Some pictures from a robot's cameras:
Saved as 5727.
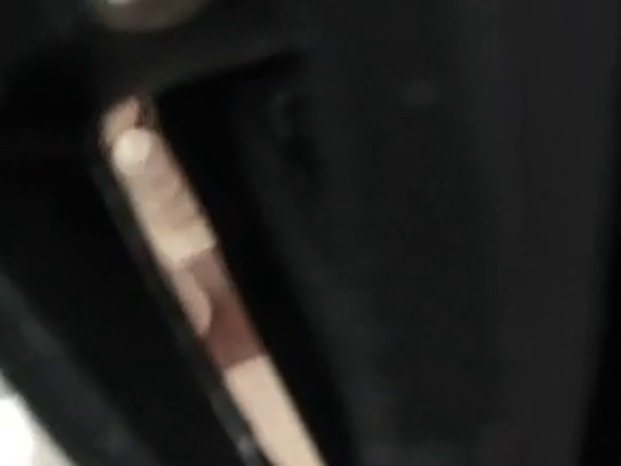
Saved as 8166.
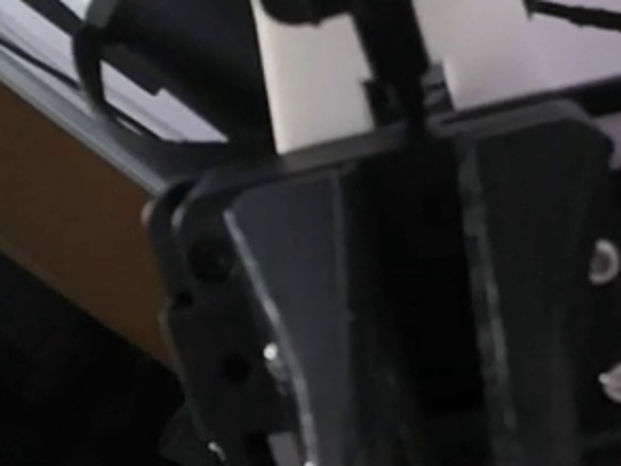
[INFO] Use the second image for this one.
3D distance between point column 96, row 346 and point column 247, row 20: 384 cm.
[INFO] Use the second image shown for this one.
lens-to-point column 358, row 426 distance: 13 cm.
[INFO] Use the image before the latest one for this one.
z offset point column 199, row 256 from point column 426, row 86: 23 cm.
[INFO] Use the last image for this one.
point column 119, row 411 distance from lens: 386 cm.
